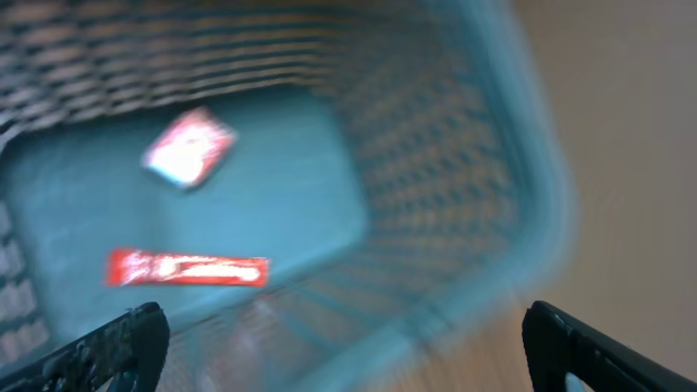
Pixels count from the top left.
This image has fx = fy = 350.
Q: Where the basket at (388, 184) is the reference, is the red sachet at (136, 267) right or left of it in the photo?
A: left
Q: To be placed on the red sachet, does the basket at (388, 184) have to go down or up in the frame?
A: down
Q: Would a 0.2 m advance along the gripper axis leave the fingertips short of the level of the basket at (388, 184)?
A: Yes.
